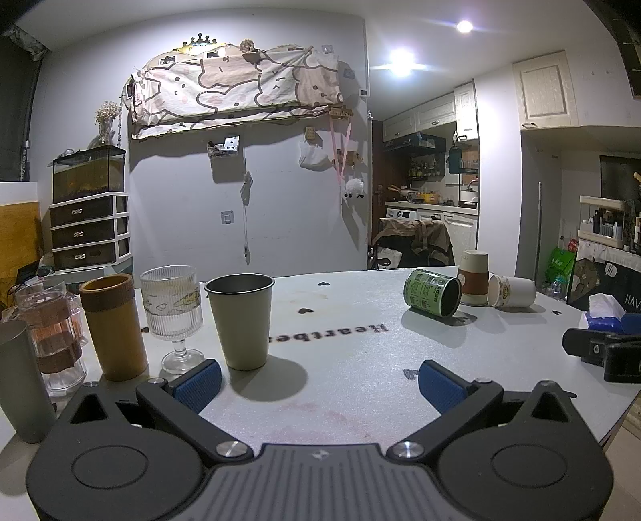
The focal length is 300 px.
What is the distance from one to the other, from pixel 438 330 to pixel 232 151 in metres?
1.10

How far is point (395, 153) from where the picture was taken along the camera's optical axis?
336.4 cm

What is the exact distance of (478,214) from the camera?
6.507 feet

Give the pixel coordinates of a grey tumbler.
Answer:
(20, 381)

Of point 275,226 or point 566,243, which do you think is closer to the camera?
point 275,226

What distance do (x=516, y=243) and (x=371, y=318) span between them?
65.94 inches

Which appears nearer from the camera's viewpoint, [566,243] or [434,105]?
[566,243]

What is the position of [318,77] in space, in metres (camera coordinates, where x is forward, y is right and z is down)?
(1.096, -0.006, -0.969)

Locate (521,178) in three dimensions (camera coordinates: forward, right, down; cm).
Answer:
(148.4, 127.8, -72.4)

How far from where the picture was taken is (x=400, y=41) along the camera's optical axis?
1.33 meters

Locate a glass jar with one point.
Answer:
(52, 333)

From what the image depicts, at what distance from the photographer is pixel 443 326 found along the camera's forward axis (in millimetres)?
467

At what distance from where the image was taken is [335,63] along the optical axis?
1.08 metres

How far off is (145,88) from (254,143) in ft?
1.98

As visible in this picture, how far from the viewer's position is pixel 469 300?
0.55m

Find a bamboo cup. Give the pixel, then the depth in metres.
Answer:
(112, 325), 0.285 metres

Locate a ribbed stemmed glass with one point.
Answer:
(172, 313)

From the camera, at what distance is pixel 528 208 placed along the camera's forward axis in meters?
1.54

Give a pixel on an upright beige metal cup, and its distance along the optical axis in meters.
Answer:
(242, 321), 0.325 meters

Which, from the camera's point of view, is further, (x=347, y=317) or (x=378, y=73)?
(x=378, y=73)

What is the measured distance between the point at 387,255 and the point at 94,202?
134.1cm

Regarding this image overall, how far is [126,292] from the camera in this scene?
0.30 m
